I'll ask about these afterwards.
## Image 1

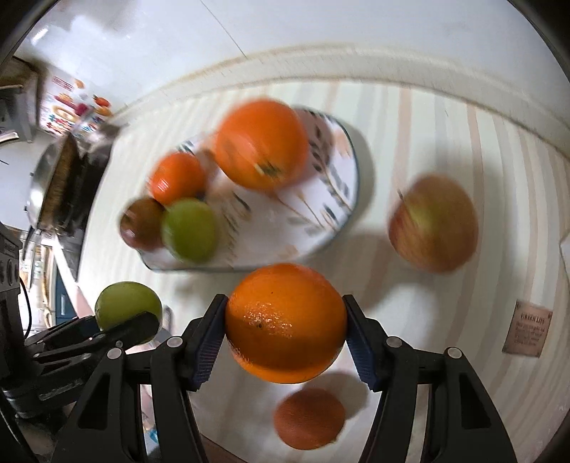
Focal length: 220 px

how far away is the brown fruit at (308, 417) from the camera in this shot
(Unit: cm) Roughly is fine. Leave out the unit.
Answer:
12
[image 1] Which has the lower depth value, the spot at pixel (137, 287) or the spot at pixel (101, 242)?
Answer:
spot at pixel (137, 287)
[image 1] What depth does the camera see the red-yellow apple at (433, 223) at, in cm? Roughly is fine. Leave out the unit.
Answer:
10
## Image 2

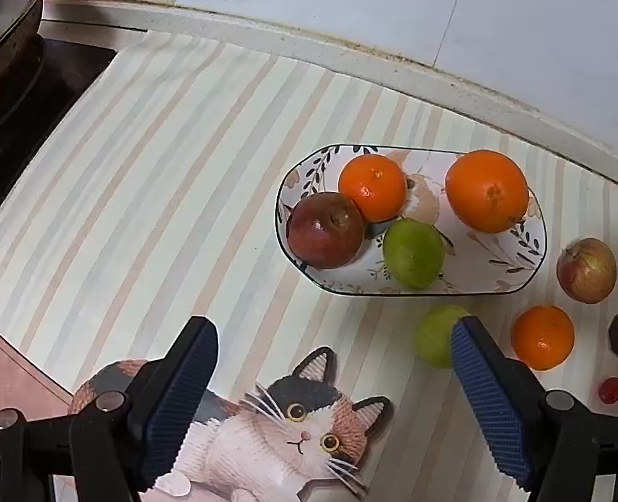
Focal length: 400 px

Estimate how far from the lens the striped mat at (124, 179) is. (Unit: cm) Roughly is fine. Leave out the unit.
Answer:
40
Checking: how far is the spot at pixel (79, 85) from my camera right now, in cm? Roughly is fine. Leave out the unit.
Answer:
45
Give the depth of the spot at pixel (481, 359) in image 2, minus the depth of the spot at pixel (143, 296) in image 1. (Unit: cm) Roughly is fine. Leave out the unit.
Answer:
-5
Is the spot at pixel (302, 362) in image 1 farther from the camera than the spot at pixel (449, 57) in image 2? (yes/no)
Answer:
no
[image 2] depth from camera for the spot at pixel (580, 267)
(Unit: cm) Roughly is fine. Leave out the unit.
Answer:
32
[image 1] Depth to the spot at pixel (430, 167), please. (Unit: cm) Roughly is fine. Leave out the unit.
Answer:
16
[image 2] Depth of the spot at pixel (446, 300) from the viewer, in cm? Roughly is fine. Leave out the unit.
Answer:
36
